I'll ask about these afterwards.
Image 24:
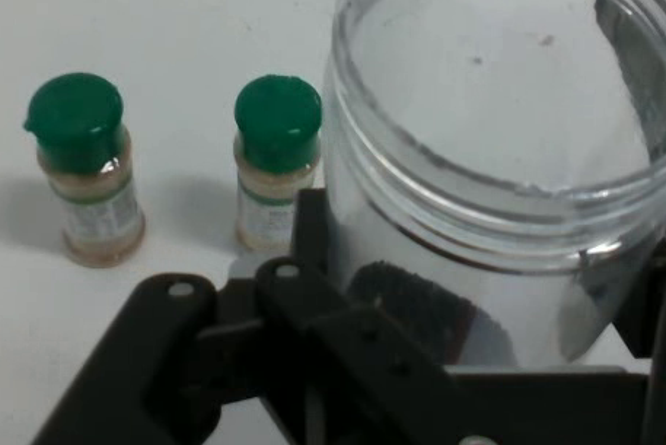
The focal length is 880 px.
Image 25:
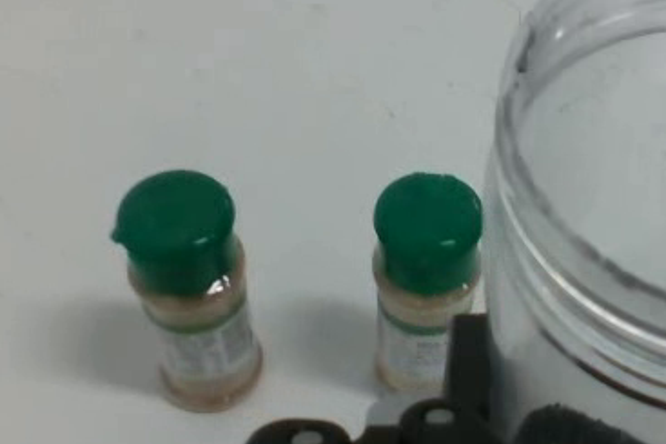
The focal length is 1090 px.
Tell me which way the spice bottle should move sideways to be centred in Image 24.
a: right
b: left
a: right
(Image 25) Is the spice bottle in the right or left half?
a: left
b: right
a: left
